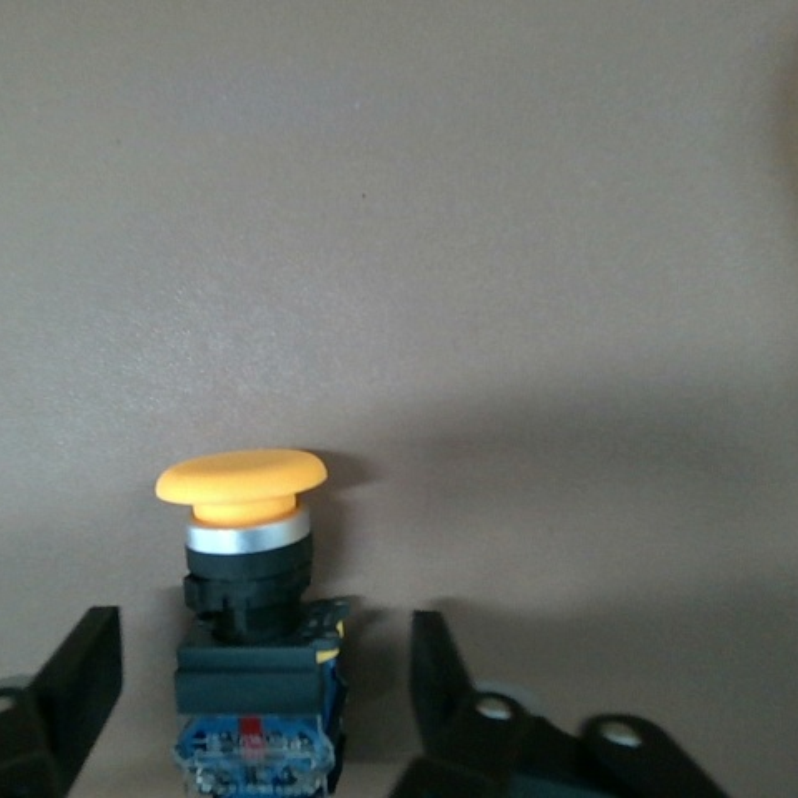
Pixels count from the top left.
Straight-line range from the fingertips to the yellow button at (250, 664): 25 millimeters.
